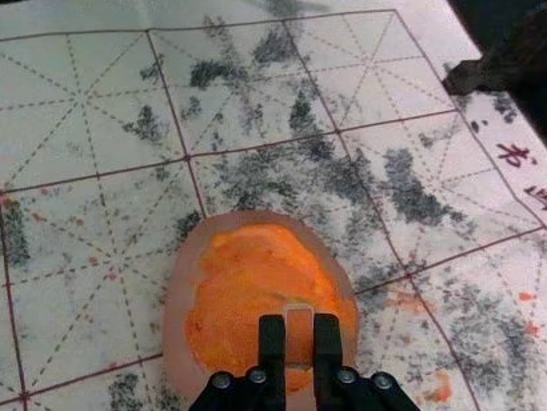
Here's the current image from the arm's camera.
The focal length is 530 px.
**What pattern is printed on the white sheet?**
It has a grid of dark red squares, each crossed by dashed guide lines.

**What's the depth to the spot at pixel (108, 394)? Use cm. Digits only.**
23

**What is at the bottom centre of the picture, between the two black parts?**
It's a small, pale orange-brown rectangular piece held in your gripper.

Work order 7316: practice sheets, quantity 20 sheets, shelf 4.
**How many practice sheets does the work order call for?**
20 sheets

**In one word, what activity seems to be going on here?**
Painting

